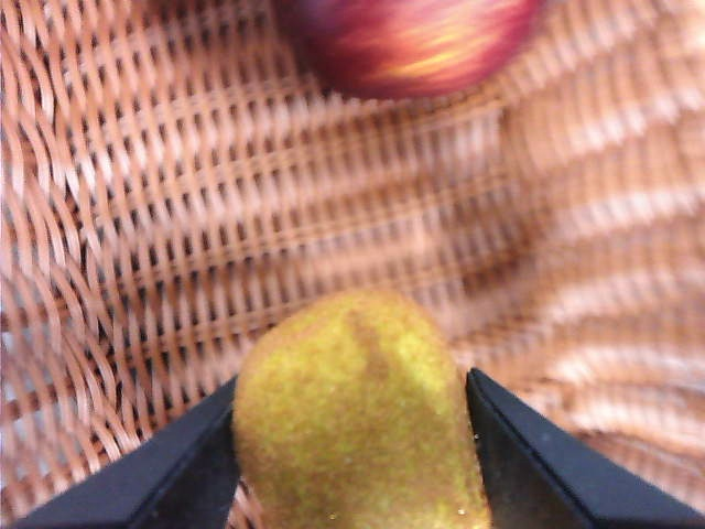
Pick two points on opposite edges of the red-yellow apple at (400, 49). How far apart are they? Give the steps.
Actual size ≈ 5.5 cm
Endpoints: (295, 49), (518, 49)
Apparent size = 518 − 295 = 223 px
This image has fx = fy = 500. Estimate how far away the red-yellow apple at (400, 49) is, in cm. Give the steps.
Depth = focal length × actual size / apparent size = 500 × 5.5 / 223 = 12.3 cm
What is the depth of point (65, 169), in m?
0.155
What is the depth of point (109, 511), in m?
0.070
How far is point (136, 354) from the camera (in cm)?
15.8
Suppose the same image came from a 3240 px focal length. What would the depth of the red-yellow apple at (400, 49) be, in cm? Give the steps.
Depth = focal length × actual size / apparent size = 3240 × 5.5 / 223 = 79.9 cm
